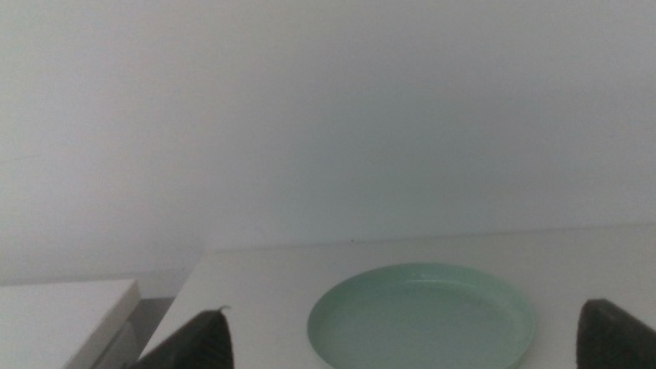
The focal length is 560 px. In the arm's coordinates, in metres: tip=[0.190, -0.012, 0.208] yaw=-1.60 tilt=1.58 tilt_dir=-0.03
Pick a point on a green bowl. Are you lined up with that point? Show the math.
Green bowl: at (422, 330)
Where the gripper would land if lowered vertically: below the picture
Offset right in the picture ≈ 0.017 m
Offset up in the picture ≈ 0.300 m
Picture right, in the arm's axes = (cos(yaw), sin(yaw)) = (cos(-1.60), sin(-1.60)) = (-0.029, -1.000)
Picture up, in the arm's axes = (-sin(yaw), cos(yaw)) = (1.000, -0.029)
Move = offset right · picture right + offset up · picture up = 0.017 · (-0.029, -1.000) + 0.300 · (1.000, -0.029) = (0.300, -0.026) m
Target = tip + move = (0.190, -0.012) + (0.300, -0.026) = (0.490, -0.038) m
Length of the move = √(0.300² + (-0.026)²) = 0.301 m
Lined up (within 0.02 m)? 0.301 ≥ 0.02, so no
